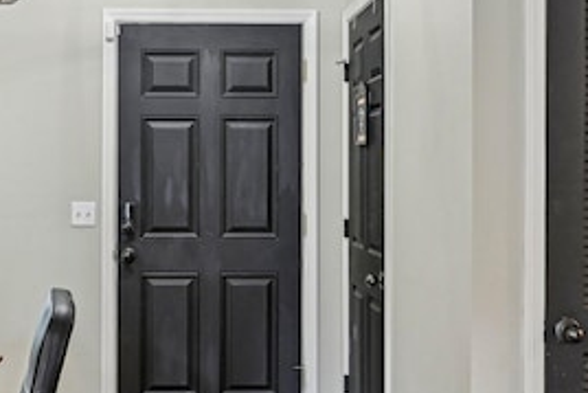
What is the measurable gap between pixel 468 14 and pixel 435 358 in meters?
0.98

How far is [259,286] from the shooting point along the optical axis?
392cm

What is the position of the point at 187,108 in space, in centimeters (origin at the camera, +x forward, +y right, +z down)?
(384, -53, -43)

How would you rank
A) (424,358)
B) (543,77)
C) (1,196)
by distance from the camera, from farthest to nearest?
(1,196), (424,358), (543,77)

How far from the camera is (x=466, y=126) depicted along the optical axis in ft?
6.74

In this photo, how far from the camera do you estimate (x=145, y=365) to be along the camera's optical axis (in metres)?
3.86

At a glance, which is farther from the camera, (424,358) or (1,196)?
(1,196)

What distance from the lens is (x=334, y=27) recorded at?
12.8ft

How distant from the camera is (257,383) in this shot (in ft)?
12.9

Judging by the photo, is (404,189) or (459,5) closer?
(459,5)

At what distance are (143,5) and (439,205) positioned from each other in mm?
2149

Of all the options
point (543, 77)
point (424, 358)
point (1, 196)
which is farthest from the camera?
point (1, 196)

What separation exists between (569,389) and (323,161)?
2.01 metres

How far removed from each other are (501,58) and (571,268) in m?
0.56

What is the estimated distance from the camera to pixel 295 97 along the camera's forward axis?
3922 millimetres

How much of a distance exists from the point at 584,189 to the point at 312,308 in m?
2.02

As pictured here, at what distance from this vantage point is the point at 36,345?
1.88m

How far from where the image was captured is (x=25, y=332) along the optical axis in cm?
374

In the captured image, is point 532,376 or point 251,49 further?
point 251,49

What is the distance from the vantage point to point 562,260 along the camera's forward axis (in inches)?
81.7

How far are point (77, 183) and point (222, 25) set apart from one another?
41.7 inches

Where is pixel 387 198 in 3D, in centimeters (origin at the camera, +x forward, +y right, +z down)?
(294, 33, 1)

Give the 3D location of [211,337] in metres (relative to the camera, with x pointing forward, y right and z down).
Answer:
(3.90, -0.42, 0.70)
